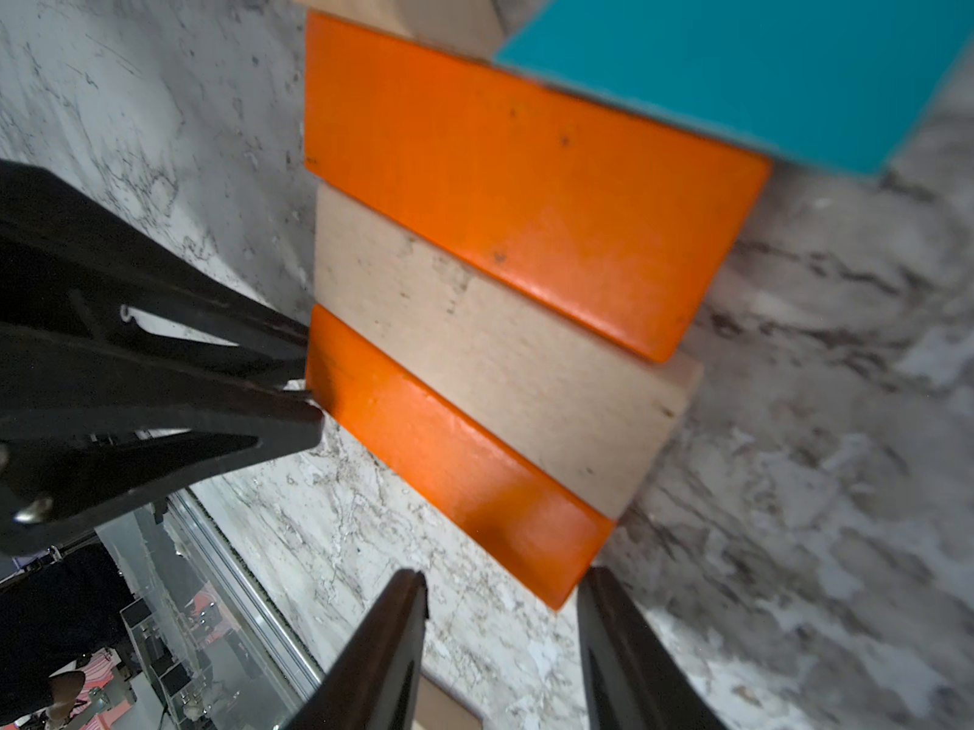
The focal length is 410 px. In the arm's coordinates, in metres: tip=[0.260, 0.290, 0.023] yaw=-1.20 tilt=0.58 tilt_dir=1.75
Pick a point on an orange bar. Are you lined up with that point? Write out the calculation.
Orange bar: at (517, 513)
Where the gripper would land: (530, 543)
Offset right in the image: about 0.007 m (measured in the arm's xy plane; from this camera angle, the point appears left of the landing spot)
Offset up in the image: about 0.027 m
Image right, in the arm's axes = (cos(yaw), sin(yaw)) = (cos(-1.20), sin(-1.20)) = (0.362, -0.932)
Image up, in the arm's axes = (-sin(yaw), cos(yaw)) = (0.932, 0.362)
Move = offset right * image right + offset up * image up = 0.007 * (0.362, -0.932) + 0.027 * (0.932, 0.362) = (0.028, 0.003) m
Goal = tip + move = (0.260, 0.290) + (0.028, 0.003) = (0.288, 0.293) m
Distance to move = sqrt(0.028^2 + 0.003^2) = 0.028 m
Lined up (within 0.02 m)? 0.028 >= 0.02, so no
